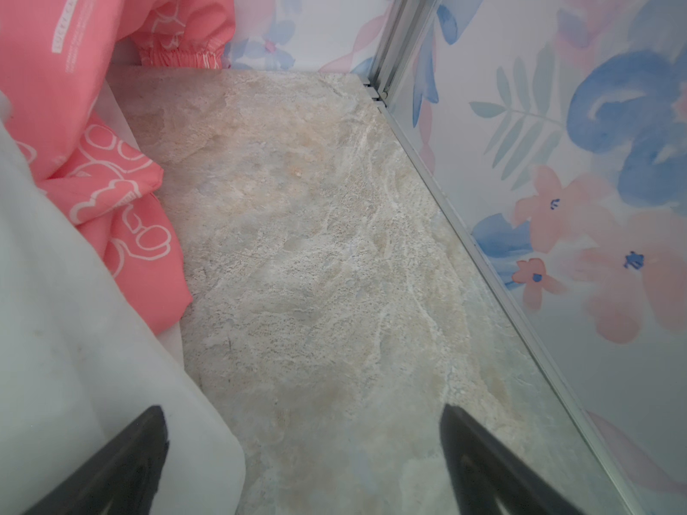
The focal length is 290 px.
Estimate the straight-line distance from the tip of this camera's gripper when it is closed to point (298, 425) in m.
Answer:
0.08

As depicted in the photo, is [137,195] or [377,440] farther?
[377,440]

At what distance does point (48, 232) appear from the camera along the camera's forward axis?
8.2 centimetres

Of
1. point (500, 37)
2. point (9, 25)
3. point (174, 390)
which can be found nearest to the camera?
point (174, 390)

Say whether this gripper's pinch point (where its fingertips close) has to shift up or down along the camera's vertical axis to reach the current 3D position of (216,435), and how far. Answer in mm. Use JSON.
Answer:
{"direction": "down", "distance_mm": 24}

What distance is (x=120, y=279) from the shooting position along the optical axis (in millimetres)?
138

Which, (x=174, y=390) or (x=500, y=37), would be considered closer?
(x=174, y=390)

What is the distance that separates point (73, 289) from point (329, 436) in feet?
0.47

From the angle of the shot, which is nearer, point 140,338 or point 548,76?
point 140,338

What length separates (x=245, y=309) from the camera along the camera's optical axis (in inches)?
7.32

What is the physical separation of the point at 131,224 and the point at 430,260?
0.738 ft

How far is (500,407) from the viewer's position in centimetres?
21.1

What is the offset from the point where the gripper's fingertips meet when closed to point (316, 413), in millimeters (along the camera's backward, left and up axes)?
(-76, 3, -36)

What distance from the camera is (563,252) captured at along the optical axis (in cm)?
28.6

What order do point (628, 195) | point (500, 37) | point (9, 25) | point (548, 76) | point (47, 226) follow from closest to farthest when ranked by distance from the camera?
point (47, 226) < point (9, 25) < point (628, 195) < point (548, 76) < point (500, 37)

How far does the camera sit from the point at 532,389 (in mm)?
227

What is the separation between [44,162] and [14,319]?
100 mm

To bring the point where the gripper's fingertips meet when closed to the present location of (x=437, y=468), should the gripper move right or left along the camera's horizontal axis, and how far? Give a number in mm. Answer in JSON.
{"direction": "right", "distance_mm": 68}

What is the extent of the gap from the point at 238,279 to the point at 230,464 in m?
0.10

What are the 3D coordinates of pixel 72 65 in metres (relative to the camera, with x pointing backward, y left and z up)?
(-0.130, 0.138, 0.093)

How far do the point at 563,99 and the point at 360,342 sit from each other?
255 mm

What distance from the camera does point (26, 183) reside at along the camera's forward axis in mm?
82

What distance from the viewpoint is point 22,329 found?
65 millimetres

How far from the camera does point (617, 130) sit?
0.799ft

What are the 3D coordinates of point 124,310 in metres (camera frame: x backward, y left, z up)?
(-0.101, 0.085, -0.019)

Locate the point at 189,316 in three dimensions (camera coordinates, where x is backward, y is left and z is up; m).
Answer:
(-0.172, 0.098, -0.036)

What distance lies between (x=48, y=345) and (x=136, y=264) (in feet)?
0.29
